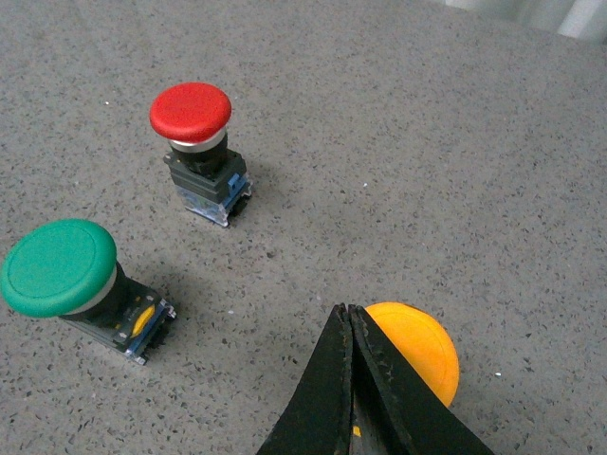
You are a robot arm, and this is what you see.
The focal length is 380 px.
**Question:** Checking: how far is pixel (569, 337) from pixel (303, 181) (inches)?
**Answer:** 7 inches

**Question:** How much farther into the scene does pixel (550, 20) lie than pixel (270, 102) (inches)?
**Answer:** 3 inches

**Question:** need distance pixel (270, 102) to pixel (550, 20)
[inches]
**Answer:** 12 inches

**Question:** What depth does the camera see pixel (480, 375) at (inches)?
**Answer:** 7 inches

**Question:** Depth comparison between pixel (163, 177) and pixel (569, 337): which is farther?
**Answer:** pixel (163, 177)

